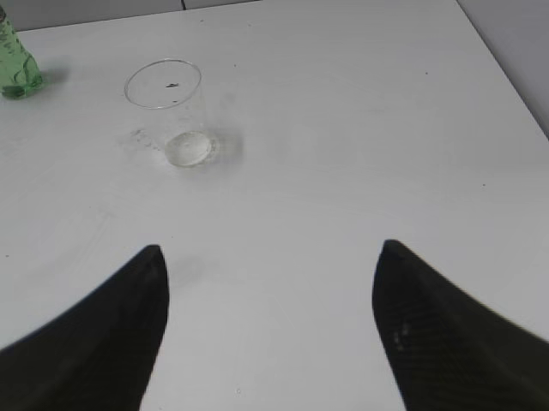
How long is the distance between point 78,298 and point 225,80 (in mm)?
302

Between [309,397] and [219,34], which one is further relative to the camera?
[219,34]

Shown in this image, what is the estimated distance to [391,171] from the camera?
42.0cm

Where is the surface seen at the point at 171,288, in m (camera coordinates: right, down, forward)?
(-0.090, 0.086, 0.365)

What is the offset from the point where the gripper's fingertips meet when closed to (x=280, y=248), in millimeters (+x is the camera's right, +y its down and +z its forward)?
(5, 28, 258)

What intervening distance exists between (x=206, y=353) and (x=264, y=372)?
4.8cm

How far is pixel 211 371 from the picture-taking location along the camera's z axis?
32.1 centimetres

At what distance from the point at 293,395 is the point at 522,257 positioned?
0.720 feet

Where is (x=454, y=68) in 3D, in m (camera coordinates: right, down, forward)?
(0.211, -0.144, 0.504)

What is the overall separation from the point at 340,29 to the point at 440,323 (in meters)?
0.549

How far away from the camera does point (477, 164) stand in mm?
416

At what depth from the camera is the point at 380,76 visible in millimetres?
507

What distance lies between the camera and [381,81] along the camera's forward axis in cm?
50.2

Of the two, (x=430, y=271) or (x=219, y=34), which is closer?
(x=430, y=271)

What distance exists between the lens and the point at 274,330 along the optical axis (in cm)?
33.5

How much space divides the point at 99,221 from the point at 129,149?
0.314 feet

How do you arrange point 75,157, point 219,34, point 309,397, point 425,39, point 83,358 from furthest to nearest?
point 219,34 → point 425,39 → point 75,157 → point 309,397 → point 83,358

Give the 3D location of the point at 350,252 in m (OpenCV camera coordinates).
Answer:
(0.065, 0.055, 0.371)

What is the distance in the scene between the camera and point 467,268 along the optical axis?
1.158 feet

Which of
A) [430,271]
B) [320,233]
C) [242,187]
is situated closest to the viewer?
[430,271]

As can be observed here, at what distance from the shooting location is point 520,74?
0.486 m

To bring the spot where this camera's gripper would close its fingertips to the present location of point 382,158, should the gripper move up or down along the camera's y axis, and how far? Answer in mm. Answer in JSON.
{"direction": "up", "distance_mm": 57}

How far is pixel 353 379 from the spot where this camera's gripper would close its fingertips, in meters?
0.226

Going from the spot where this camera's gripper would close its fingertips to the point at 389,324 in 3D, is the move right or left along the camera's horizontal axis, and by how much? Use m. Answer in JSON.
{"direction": "right", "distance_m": 0.030}

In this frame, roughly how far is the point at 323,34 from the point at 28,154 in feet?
1.292

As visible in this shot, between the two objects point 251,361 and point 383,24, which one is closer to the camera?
point 251,361

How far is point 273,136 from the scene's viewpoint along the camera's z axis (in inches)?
18.26
